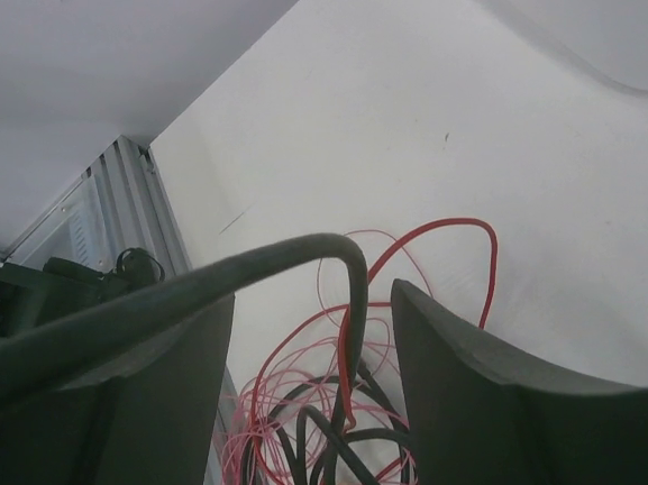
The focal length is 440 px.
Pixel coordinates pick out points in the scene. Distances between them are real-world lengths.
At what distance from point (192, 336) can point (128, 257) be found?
42.6 centimetres

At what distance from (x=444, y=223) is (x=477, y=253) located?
35 millimetres

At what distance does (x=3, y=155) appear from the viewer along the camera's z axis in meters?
0.56

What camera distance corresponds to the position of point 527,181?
0.32m

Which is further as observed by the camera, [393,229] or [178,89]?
[178,89]

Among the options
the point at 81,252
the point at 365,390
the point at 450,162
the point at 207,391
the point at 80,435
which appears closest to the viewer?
the point at 80,435

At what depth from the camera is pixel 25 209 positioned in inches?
24.73

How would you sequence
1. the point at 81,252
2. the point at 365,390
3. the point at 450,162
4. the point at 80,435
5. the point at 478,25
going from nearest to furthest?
the point at 80,435 → the point at 365,390 → the point at 450,162 → the point at 478,25 → the point at 81,252

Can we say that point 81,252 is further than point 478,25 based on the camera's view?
Yes

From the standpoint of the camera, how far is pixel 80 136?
0.59 meters

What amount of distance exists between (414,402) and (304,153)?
1.158ft

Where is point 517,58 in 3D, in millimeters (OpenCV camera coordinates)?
(157, -149, 357)

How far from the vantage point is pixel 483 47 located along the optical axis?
1.237ft

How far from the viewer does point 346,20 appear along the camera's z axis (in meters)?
0.47

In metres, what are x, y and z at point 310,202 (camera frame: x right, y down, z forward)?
(-0.013, -0.037, 0.411)

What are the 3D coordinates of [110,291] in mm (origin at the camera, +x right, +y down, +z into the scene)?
(-194, 45, 392)

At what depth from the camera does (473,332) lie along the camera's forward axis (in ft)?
0.33

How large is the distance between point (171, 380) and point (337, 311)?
0.28 meters

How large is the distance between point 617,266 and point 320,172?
0.25 m

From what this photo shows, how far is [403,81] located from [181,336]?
36.9 cm

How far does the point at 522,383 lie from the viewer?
7.0 cm

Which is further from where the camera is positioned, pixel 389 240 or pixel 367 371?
pixel 389 240

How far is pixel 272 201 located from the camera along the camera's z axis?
0.43 m
